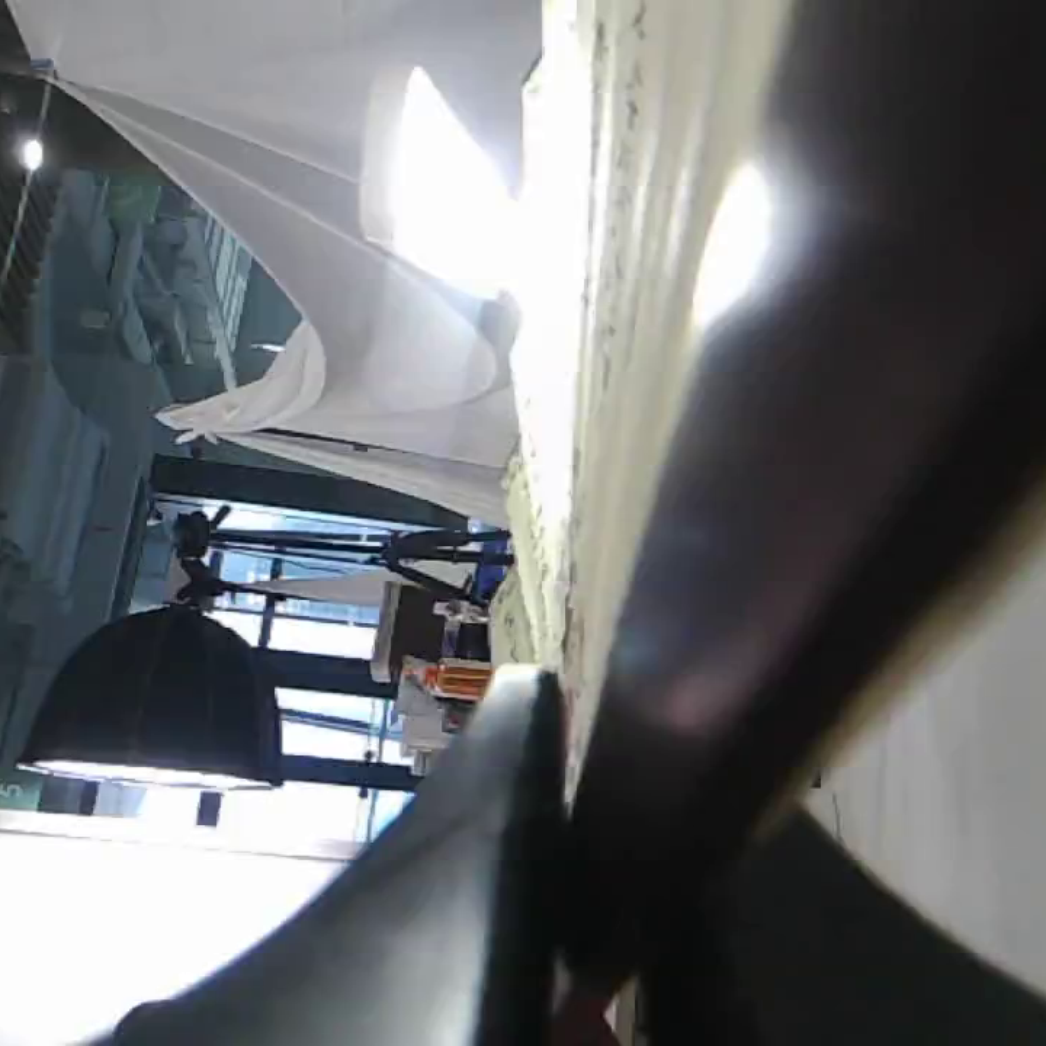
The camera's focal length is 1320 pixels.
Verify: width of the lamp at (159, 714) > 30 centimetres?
Yes
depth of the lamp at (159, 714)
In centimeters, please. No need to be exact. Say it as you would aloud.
Four hundred six centimetres
